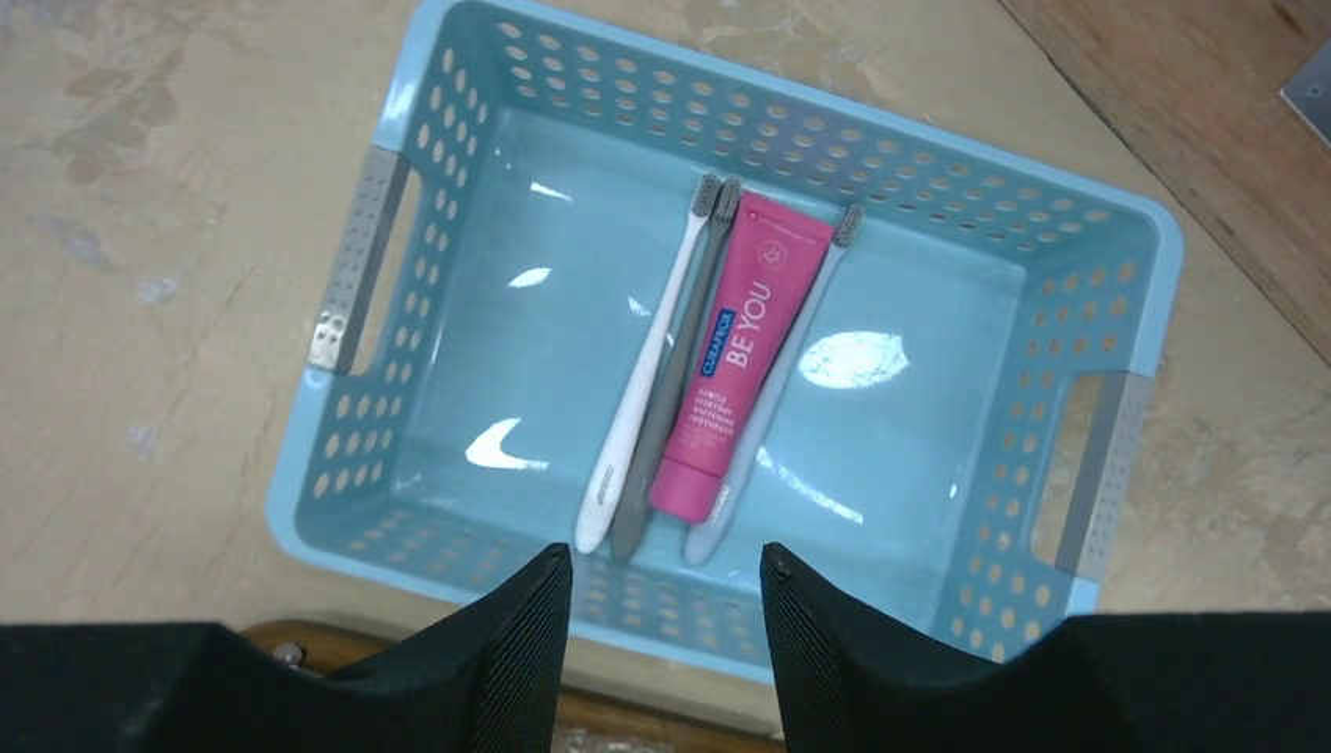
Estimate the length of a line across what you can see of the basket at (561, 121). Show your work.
True size ≈ 29.7 cm
Edge pixels: (335, 259), (1126, 477)
Size in pixels = √((1126 − 335)² + (477 − 259)²) = 820 px
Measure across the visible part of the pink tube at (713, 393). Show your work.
True size ≈ 14.9 cm
Edge pixels: (665, 510), (790, 209)
Size in pixels = √((790 − 665)² + (510 − 209)²) = 326 px
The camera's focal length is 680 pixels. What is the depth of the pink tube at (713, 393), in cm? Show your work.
Distance = focal length × true size / size in pixels = 680 × 14.9 / 326 = 31.1 cm
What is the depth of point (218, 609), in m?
0.309
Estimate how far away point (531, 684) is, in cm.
9.6
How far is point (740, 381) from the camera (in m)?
0.297
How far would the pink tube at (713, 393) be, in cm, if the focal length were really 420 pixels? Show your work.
Distance = focal length × true size / size in pixels = 420 × 14.9 / 326 = 19.2 cm
